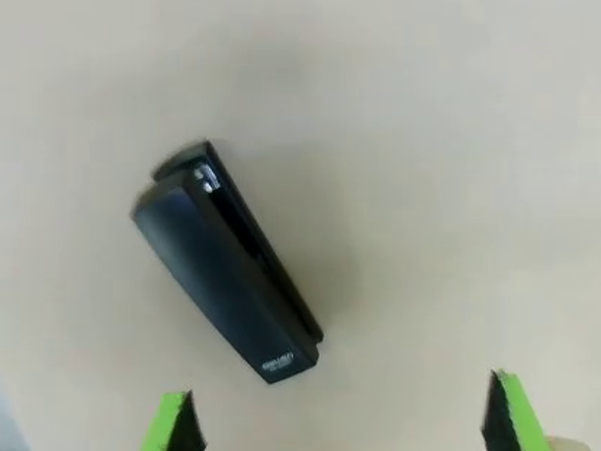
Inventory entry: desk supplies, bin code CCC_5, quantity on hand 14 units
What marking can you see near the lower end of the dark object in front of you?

small pale lettering

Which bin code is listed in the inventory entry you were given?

CCC_5

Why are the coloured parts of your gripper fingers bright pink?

They aren't pink; the coloured parts are bright green.

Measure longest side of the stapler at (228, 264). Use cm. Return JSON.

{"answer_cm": 12.1}

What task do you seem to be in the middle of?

reaching to pick up a stapler

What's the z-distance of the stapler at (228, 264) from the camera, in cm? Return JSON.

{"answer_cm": 21.7}

